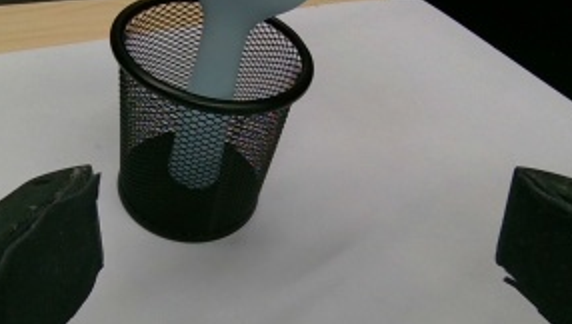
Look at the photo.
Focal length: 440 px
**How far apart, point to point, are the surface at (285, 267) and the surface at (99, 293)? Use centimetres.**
9.7 centimeters

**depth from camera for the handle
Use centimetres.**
19.6 centimeters

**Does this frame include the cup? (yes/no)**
Yes

